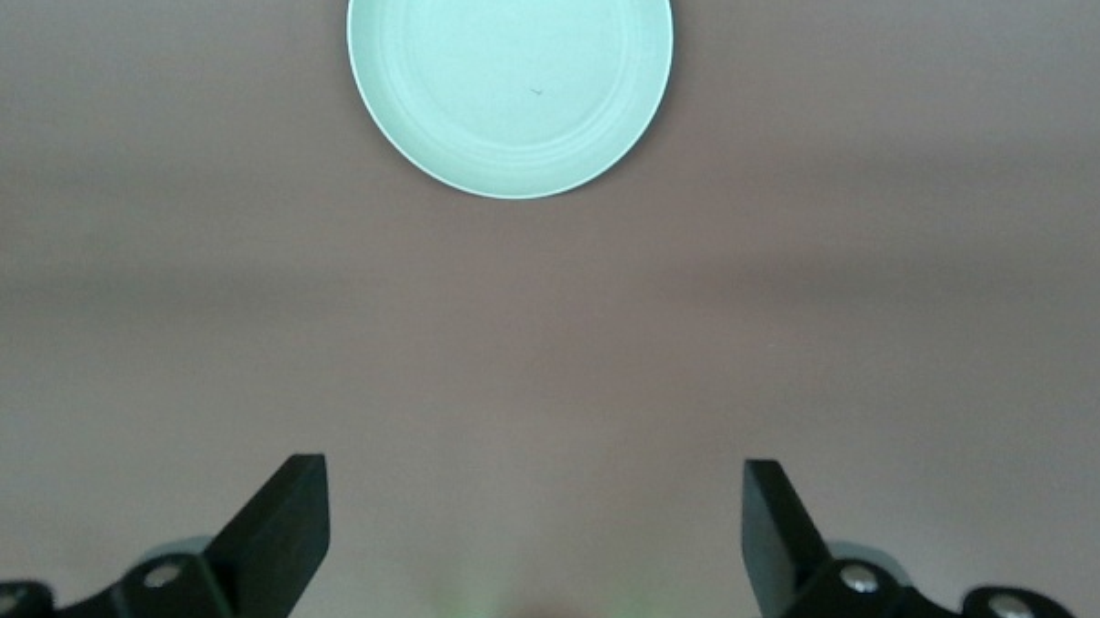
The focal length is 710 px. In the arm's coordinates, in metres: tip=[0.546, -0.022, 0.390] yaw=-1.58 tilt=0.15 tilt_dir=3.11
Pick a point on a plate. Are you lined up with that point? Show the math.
Plate: at (513, 19)
Where the gripper would land: (569, 163)
Gap right in the image ≈ -0.037 m
Gap up in the image ≈ 0.105 m
Image right, in the arm's axes = (cos(yaw), sin(yaw)) = (cos(-1.58), sin(-1.58)) = (-0.009, -1.000)
Image up, in the arm's axes = (-sin(yaw), cos(yaw)) = (1.000, -0.009)
Move = gap right * image right + gap up * image up = -0.037 * (-0.009, -1.000) + 0.105 * (1.000, -0.009) = (0.105, 0.036) m
Target = tip + move = (0.546, -0.022) + (0.105, 0.036) = (0.651, 0.014) m
Length of the move = sqrt(0.105^2 + 0.036^2) = 0.111 m
Lined up (within 0.02 m)? 0.111 >= 0.02, so no
